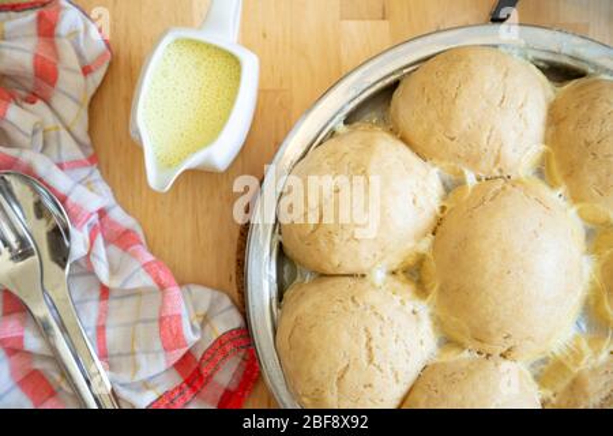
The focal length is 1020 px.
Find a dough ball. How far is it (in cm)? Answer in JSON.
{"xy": [508, 269], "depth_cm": 56.7}
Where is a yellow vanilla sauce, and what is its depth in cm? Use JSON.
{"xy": [190, 100], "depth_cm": 66.2}
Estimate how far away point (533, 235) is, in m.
0.569
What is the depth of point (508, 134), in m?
0.589
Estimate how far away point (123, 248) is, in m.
0.687
